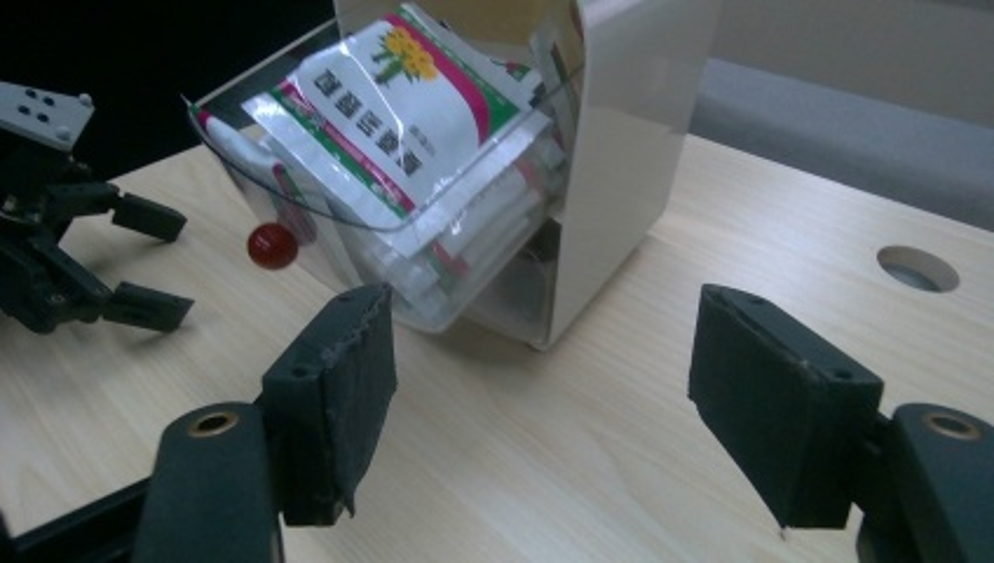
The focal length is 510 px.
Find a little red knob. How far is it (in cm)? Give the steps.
Pixel: (275, 245)
Edges: (247, 246), (296, 246)
Span in pixels = 296 − 247 = 49 px
Real span ≈ 1.6 cm
Depth = focal length × real span / span in pixels = 510 × 1.6 / 49 = 16.7 cm
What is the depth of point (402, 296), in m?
0.175
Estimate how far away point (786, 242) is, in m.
0.371
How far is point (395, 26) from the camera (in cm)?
17.8
